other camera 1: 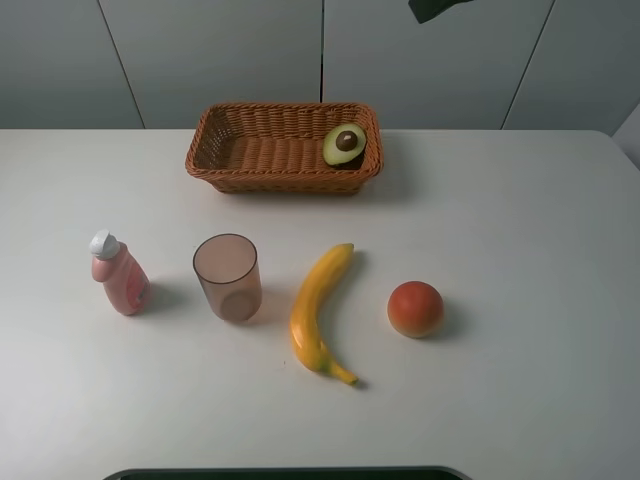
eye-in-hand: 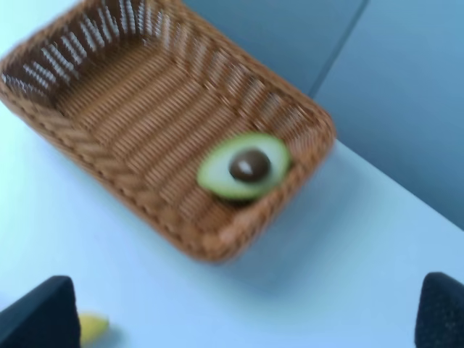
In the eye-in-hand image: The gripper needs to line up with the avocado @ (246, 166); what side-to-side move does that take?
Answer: 17 mm to the right
